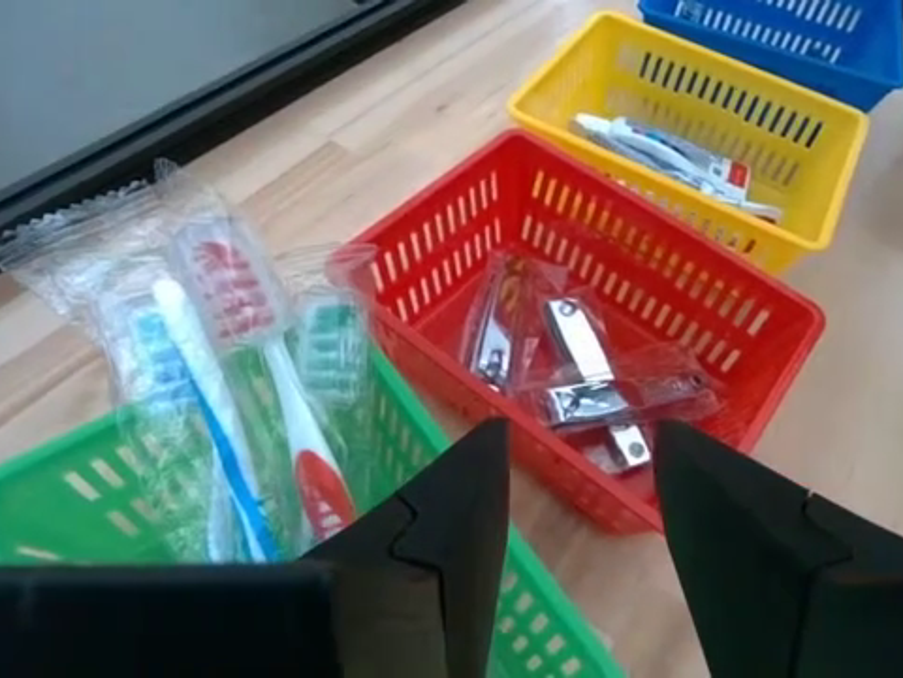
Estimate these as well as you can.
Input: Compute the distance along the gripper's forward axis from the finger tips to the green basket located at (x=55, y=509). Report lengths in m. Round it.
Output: 0.05
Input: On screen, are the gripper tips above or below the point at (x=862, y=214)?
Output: below
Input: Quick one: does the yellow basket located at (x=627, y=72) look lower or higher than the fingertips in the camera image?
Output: higher
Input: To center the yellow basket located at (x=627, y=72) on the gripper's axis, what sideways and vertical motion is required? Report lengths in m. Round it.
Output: right 0.04, up 0.08
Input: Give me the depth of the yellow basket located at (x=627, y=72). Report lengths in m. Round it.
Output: 0.35
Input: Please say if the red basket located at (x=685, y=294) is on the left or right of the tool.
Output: right
